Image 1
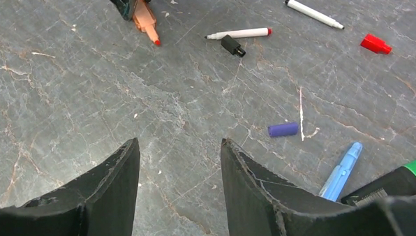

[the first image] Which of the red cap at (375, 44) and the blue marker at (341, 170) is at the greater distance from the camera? the red cap
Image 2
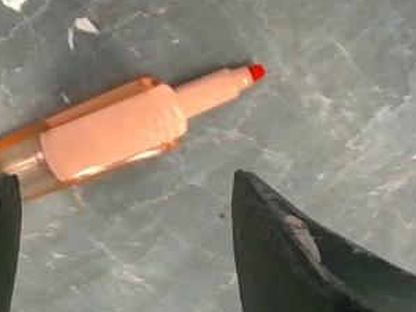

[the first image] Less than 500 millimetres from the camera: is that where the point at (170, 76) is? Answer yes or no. yes
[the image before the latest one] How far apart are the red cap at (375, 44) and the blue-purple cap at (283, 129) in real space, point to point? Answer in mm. approx. 173 millimetres
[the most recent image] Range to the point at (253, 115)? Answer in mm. approx. 218 millimetres
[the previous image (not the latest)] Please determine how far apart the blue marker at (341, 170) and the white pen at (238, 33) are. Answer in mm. approx. 202 millimetres
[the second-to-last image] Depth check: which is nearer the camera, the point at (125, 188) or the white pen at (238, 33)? the point at (125, 188)
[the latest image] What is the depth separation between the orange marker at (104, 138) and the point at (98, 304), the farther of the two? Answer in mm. approx. 33 millimetres
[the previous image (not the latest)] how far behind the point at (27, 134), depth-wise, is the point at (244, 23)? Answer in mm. approx. 84 millimetres
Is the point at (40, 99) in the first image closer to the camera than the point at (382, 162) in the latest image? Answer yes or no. no
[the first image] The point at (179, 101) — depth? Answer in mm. approx. 351 millimetres
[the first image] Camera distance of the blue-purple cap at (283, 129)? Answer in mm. approx. 332 millimetres
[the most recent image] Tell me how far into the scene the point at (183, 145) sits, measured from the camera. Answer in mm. approx. 217 millimetres
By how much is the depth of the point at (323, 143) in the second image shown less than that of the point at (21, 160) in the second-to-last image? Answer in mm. 86 millimetres
